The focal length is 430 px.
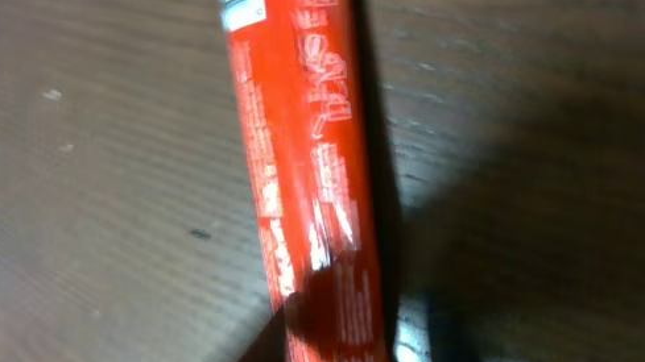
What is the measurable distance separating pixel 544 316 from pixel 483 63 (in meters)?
0.05

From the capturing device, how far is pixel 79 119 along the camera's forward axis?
0.14 m

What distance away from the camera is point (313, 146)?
0.283 ft

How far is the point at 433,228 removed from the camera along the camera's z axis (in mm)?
91

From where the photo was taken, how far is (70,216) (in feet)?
0.48

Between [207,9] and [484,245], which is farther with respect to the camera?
[207,9]

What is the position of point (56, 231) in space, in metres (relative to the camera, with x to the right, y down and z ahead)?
(-0.091, 0.017, 0.153)

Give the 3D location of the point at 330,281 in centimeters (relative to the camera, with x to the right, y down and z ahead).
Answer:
(0.2, 2.1, 8.9)

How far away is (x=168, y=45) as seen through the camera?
0.12 metres

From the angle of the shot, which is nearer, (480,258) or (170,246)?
(480,258)

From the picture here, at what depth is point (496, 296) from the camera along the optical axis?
0.09 metres

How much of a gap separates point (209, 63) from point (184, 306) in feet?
0.23

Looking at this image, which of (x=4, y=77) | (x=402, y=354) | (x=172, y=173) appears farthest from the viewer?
(x=4, y=77)

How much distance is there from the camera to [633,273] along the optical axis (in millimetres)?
75

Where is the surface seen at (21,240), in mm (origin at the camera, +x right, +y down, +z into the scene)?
(-110, 22, 163)

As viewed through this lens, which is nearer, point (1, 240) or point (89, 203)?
point (89, 203)

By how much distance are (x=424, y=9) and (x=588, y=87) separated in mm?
34

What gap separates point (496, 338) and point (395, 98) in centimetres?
5.5

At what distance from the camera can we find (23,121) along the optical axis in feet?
0.49

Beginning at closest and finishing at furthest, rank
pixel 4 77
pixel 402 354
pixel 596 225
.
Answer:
pixel 596 225 → pixel 402 354 → pixel 4 77

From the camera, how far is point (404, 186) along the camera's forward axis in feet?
0.30

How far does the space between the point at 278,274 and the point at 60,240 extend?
0.10 m

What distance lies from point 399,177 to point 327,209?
0.02 metres
